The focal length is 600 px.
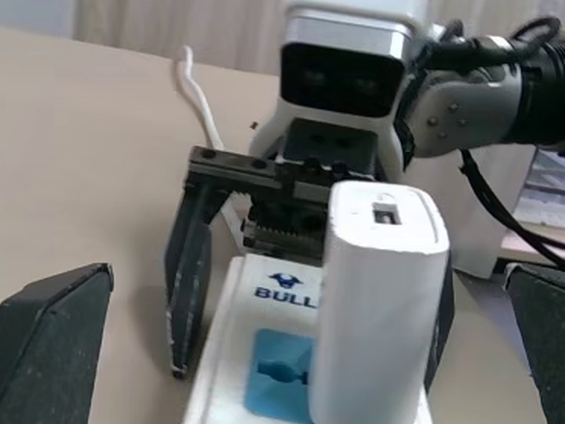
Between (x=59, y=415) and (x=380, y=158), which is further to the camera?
(x=380, y=158)

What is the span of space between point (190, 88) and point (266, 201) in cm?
35.3

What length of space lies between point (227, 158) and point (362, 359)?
123 millimetres

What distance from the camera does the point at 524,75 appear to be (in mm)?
310

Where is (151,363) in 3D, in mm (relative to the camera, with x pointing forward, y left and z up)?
(200, 45, -52)

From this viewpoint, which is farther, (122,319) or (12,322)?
(122,319)

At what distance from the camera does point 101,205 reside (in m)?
0.300

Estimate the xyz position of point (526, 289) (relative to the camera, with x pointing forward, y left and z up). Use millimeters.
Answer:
(102, -41, -13)

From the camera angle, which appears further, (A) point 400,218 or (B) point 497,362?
(B) point 497,362

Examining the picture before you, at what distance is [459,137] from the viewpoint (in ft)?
1.044

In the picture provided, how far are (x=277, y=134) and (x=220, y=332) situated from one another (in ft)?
0.330

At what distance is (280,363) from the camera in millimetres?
150

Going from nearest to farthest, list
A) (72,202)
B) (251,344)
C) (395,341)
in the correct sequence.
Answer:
(395,341), (251,344), (72,202)

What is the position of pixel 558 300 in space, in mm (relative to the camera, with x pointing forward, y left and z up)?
(91, -41, -13)

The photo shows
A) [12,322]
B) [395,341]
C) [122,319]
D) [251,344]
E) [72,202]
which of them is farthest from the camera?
[72,202]

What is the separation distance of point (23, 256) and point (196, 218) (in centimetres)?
8.1

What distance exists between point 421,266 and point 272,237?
128 mm

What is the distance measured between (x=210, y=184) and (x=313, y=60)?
6.1 cm

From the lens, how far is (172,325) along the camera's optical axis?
0.198m

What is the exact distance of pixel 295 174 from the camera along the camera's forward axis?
221 mm

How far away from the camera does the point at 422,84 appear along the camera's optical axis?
0.956 feet

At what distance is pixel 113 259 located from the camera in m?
0.257

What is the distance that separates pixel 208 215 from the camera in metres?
0.225
